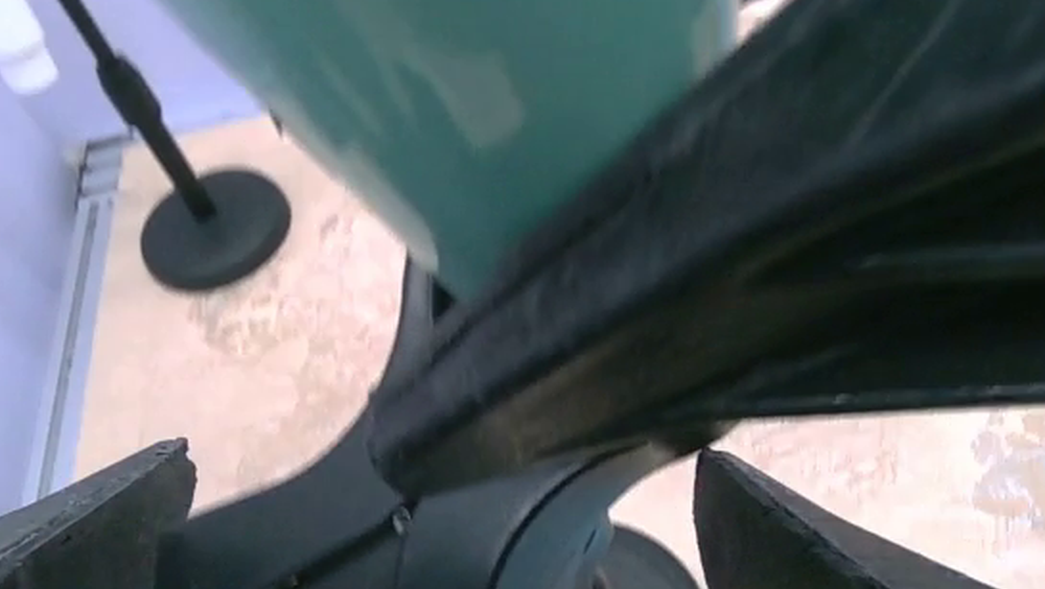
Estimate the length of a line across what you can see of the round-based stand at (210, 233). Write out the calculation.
Real size ≈ 10.6 cm
Opposite edges: (149, 272), (279, 190)
Apparent size = √((279 − 149)² + (272 − 190)²) = 154 px
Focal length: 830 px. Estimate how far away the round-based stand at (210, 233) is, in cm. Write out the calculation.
Depth = focal length × real size / apparent size = 830 × 10.6 / 154 = 57.1 cm
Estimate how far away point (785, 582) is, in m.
0.106
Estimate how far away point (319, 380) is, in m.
0.508
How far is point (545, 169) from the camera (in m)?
0.061
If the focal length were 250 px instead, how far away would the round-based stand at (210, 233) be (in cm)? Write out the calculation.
Depth = focal length × real size / apparent size = 250 × 10.6 / 154 = 17.2 cm
